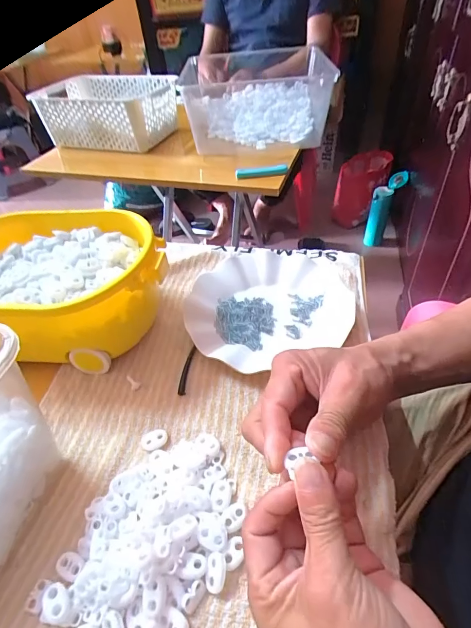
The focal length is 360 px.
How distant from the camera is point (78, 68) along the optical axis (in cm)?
208.1

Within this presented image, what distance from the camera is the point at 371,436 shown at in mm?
308

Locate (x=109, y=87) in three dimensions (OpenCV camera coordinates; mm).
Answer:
(-322, -577, 920)

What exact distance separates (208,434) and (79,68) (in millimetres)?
2482

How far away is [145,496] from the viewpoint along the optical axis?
0.892ft

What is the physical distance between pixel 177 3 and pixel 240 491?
1680 millimetres

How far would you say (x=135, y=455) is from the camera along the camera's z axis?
31.0cm

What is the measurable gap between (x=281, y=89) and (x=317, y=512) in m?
0.929

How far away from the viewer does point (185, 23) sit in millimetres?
1388

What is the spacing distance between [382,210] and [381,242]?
16.0 cm

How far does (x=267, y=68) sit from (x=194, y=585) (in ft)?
3.871

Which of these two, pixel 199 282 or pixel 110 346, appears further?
pixel 199 282

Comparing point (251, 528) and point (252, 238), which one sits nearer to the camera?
point (251, 528)

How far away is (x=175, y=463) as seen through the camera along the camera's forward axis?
29.5 cm

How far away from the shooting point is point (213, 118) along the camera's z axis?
2.840 feet

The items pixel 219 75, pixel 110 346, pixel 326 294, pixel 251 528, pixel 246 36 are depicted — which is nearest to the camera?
pixel 251 528

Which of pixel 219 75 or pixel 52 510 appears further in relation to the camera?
pixel 219 75

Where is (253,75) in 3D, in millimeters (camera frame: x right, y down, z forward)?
(50, -675, 1020)

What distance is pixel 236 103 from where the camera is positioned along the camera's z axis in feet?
2.877

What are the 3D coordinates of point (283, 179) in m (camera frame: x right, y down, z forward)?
(0.090, -0.250, 0.670)

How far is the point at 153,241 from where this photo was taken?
361 mm

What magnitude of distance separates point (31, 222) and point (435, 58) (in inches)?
52.58

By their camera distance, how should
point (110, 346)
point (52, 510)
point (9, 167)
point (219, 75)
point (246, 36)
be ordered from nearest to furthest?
point (52, 510) < point (110, 346) < point (219, 75) < point (246, 36) < point (9, 167)
